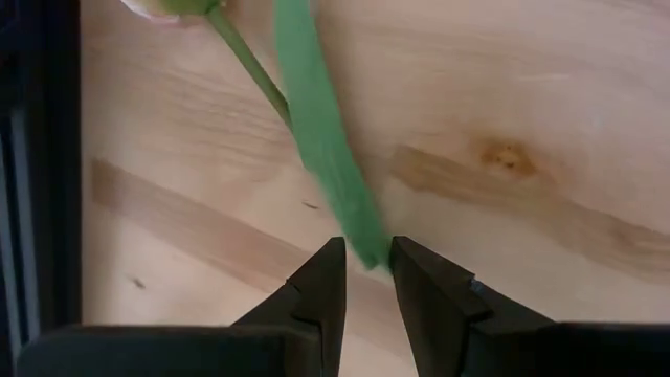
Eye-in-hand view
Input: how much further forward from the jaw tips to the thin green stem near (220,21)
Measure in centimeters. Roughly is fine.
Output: 2 centimeters from the fingertips.
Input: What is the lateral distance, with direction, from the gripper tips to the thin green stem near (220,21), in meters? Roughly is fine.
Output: It comes to 0.05 meters to the left.
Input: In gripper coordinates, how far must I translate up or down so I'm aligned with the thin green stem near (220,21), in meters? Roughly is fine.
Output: The gripper should go 0.07 meters up.
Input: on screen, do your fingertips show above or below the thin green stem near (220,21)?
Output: In the 2D image, the fingertips are below the thin green stem near (220,21).
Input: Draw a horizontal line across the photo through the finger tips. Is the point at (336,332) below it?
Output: Yes.
